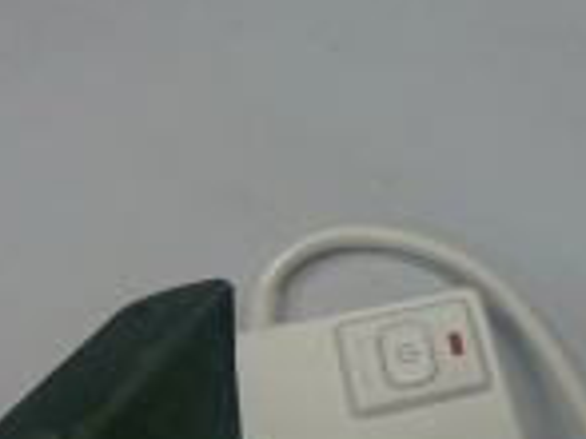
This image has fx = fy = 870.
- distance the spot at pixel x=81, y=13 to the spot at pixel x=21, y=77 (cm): 3.6
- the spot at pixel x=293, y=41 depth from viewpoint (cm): 33.7
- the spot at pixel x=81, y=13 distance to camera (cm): 35.7
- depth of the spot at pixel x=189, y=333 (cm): 8.8
